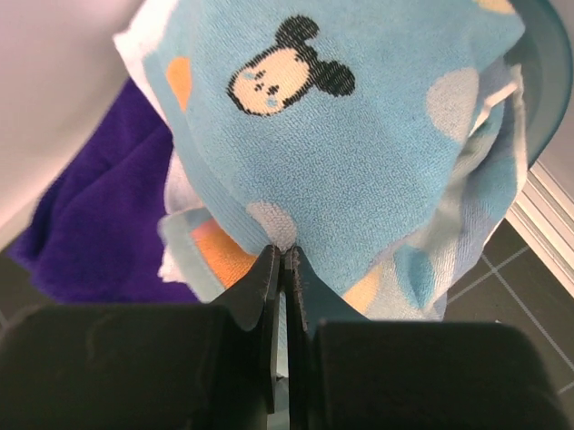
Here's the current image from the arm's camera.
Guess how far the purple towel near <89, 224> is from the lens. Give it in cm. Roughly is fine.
24
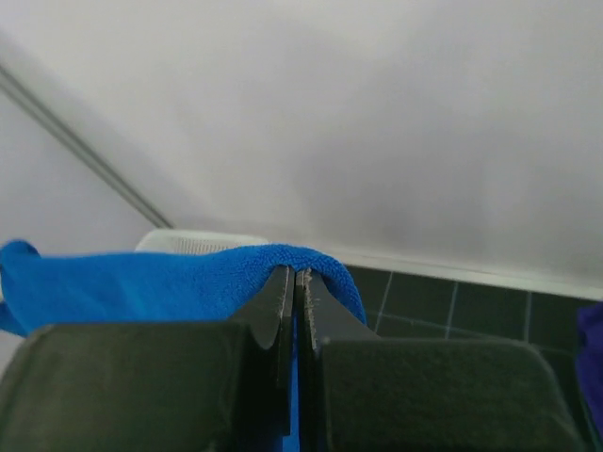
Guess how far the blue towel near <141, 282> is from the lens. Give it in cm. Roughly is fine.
20
